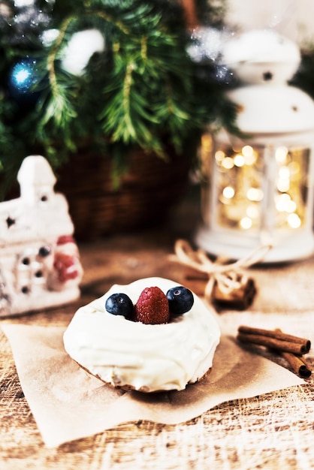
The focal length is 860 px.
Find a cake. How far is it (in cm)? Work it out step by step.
Location: (143, 341)
Edge pixels: (64, 337), (217, 343)
Span in the image = sqrt((217 - 64)^2 + (343 - 337)^2) = 153 px
Actual span: about 8.6 cm
Depth = focal length * actual span / span in the image = 860 * 8.6 / 153 = 48.3 cm
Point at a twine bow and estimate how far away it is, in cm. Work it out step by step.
Location: (218, 266)
Edge pixels: (171, 258), (261, 260)
Span in the image = sqrt((261 - 171)^2 + (260 - 258)^2) = 90 px
Actual span: about 6.4 cm
Depth = focal length * actual span / span in the image = 860 * 6.4 / 90 = 61.2 cm
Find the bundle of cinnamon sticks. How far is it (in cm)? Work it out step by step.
Location: (280, 346)
Edge pixels: (239, 326), (311, 371)
Span in the image = sqrt((311 - 239)^2 + (371 - 326)^2) = 85 px
Actual span: about 5.2 cm
Depth = focal length * actual span / span in the image = 860 * 5.2 / 85 = 52.6 cm
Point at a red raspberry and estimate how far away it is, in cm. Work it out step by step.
Location: (152, 306)
Edge pixels: (152, 287), (152, 323)
Span in the image = 323 - 287 = 36 px
Actual span: about 2.1 cm
Depth = focal length * actual span / span in the image = 860 * 2.1 / 36 = 50.2 cm
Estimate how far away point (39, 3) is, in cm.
61.4
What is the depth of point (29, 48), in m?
0.623
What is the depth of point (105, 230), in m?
0.730
